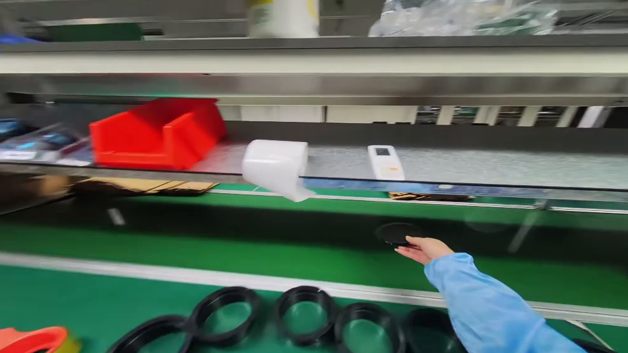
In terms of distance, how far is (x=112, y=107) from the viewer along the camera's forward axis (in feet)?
2.264

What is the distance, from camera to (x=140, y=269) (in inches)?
21.53

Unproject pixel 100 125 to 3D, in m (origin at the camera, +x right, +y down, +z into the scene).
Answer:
(-0.414, -0.132, 0.412)

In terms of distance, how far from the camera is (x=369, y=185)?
35.8cm

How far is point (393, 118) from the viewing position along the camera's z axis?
2.394m

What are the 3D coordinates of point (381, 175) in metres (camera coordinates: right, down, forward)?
(0.123, -0.003, 0.363)

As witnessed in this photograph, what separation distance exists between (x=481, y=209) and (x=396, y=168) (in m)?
0.826

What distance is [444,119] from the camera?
7.528 feet

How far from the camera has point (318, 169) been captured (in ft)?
1.354

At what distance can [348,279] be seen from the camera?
585mm

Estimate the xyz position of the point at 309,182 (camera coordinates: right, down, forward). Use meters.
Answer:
(-0.008, 0.015, 0.364)

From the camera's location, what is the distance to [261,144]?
37.2cm

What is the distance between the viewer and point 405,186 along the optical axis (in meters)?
0.353
